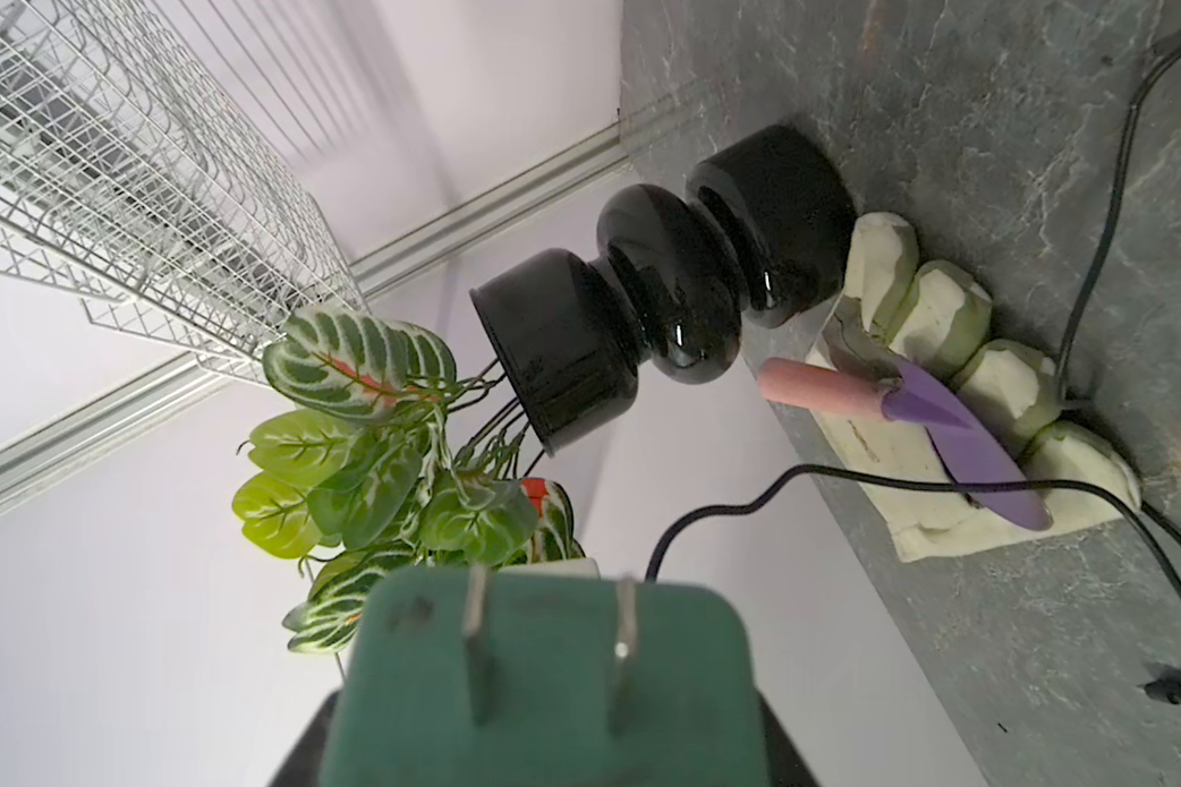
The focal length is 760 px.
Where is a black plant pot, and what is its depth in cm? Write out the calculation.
Position in the image: (719, 257)
Endpoints: (629, 185), (720, 374)
Size in pixels = √((720 - 629)² + (374 - 185)²) = 210 px
Physical size ≈ 9.9 cm
Depth = focal length · physical size / size in pixels = 760 · 9.9 / 210 = 35.8 cm
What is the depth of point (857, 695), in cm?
62.8
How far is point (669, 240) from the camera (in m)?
0.366
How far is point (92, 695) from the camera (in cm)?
72.7
